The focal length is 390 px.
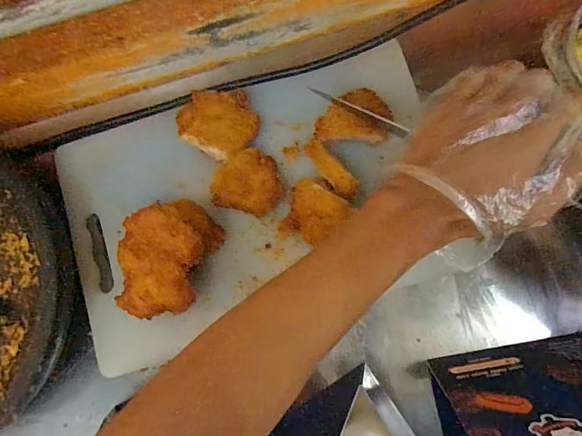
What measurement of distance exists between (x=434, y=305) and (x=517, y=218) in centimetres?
14.7

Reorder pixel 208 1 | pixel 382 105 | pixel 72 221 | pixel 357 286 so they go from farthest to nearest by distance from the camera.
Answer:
1. pixel 72 221
2. pixel 382 105
3. pixel 208 1
4. pixel 357 286

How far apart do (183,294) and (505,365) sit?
0.268 meters

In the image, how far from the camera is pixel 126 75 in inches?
15.02

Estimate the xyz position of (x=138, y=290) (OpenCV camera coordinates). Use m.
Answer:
(-0.128, 0.061, 0.329)

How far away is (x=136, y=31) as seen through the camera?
0.325 m

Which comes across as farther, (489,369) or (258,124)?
(258,124)

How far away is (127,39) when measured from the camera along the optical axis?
0.330 m

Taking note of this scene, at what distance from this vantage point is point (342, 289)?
8.83 inches

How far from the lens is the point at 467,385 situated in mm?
300

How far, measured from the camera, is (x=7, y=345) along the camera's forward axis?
0.343 m

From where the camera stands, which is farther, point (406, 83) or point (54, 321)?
point (406, 83)

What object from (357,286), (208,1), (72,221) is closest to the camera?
(357,286)

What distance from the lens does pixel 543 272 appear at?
0.347 meters

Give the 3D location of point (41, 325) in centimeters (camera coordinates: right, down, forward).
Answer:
(-20.2, 8.8, 31.8)

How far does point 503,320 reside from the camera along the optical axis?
341 mm

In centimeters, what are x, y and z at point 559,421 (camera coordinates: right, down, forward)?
(17.1, 13.0, 25.0)

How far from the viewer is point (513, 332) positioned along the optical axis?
1.110 ft

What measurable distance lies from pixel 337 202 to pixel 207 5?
0.629 ft

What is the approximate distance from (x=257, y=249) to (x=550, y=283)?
0.861 ft

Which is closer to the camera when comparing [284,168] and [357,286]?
[357,286]

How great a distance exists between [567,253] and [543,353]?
0.303ft

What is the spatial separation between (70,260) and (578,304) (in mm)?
455
